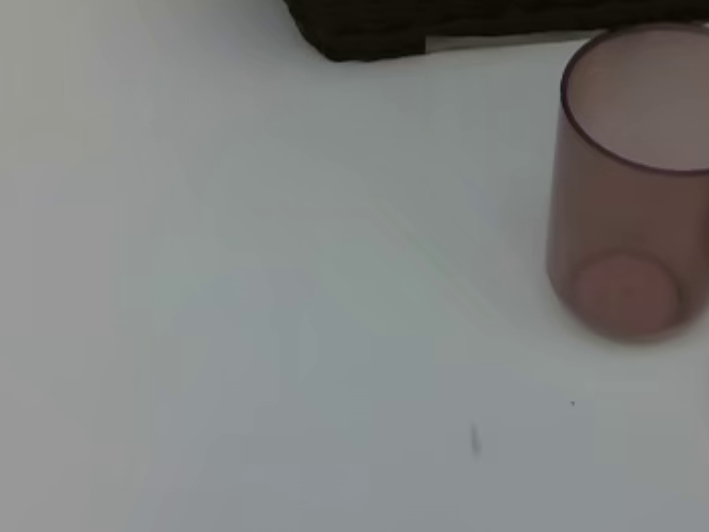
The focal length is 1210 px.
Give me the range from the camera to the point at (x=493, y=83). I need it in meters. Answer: It's roughly 0.509m from the lens.
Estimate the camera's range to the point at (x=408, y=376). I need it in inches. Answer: It's roughly 16.7in from the lens.
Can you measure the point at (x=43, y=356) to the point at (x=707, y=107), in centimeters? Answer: Straight line: 24.1cm.
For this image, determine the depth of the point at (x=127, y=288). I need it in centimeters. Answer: 45.0cm or so.
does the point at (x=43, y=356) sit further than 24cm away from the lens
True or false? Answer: true
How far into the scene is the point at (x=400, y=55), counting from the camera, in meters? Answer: Maybe 0.518m.
